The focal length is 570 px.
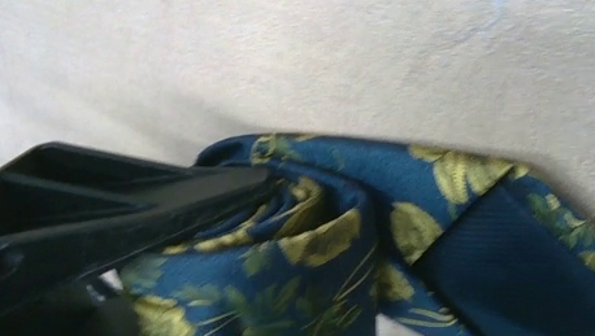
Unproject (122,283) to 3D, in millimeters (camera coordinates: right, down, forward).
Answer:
(-50, 33, 161)

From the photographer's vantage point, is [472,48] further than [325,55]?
No

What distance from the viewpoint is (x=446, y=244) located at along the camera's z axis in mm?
154

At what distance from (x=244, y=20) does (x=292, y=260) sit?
0.08 meters

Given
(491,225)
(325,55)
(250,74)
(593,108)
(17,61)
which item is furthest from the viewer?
(17,61)

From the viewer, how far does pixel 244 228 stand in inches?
6.09

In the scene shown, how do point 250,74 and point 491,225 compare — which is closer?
point 491,225

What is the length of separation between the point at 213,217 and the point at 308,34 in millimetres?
59

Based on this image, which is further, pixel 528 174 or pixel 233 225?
pixel 233 225

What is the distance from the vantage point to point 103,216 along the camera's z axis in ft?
0.54

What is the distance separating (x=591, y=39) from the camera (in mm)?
114

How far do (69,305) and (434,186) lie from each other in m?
0.12

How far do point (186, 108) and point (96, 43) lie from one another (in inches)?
2.32

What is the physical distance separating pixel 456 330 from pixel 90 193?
0.12 meters

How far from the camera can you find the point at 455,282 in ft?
0.52

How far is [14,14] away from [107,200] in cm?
18.1

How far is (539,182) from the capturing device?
0.13 meters

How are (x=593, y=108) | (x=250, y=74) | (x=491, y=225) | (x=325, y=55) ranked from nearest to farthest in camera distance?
(x=593, y=108) < (x=491, y=225) < (x=325, y=55) < (x=250, y=74)

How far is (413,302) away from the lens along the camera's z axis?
167 mm

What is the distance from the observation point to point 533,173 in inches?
5.29

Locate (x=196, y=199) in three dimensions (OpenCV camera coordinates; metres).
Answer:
(-0.028, 0.009, 0.159)

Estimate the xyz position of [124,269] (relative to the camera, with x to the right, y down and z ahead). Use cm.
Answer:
(-4.9, 2.9, 15.9)

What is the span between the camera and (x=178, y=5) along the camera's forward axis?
202 mm
